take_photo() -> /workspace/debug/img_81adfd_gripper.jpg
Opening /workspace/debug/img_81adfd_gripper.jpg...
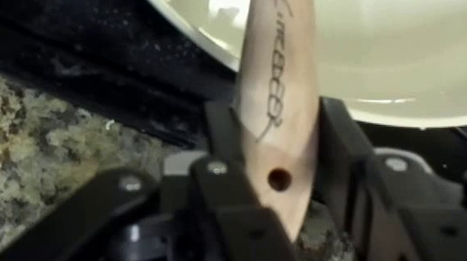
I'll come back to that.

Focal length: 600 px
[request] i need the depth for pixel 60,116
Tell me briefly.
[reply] It's roughly 297 millimetres from the lens.
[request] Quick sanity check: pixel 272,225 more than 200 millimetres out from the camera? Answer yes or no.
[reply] No.
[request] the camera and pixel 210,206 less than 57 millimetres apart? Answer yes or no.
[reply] No.
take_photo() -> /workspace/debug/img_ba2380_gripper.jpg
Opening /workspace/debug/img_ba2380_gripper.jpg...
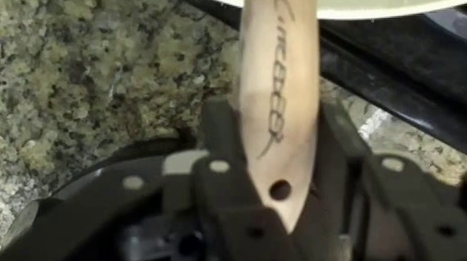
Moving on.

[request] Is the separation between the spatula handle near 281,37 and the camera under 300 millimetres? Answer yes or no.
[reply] Yes.
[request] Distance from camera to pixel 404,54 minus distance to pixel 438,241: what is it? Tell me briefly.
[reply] Around 208 millimetres deeper.
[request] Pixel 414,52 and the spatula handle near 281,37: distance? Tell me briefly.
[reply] 167 millimetres
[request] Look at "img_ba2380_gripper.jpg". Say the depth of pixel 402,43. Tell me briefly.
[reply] Depth: 306 millimetres.
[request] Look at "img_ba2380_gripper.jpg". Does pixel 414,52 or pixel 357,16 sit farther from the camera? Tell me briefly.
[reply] I think pixel 414,52.
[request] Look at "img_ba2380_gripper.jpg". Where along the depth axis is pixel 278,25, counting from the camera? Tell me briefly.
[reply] Approximately 162 millimetres.
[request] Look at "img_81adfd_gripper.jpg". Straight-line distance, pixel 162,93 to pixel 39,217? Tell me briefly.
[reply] My estimate is 100 millimetres.
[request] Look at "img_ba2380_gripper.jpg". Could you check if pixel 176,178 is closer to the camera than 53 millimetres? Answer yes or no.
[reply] No.
